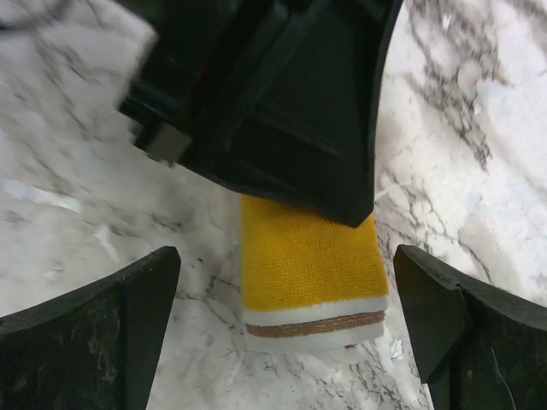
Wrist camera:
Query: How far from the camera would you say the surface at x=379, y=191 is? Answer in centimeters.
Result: 19.9cm.
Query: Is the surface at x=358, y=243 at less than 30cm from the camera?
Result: Yes.
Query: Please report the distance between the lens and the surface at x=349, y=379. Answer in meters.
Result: 0.189m.
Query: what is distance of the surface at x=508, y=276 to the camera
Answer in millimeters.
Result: 207mm.
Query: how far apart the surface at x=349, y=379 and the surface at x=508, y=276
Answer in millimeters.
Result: 112mm.
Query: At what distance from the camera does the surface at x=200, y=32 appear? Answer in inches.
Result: 3.1in.
